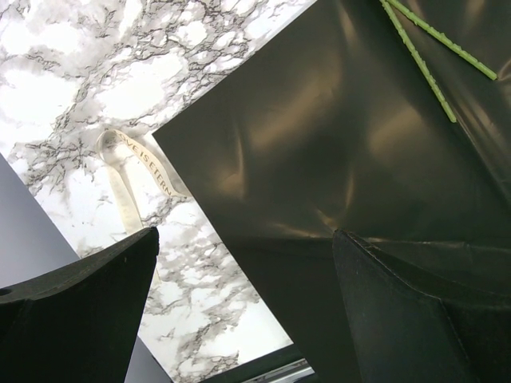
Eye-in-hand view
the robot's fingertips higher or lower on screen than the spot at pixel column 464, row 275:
Higher
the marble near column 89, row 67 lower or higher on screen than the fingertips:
Higher
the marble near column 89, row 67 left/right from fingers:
Left 179 mm
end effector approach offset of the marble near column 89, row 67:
247 mm
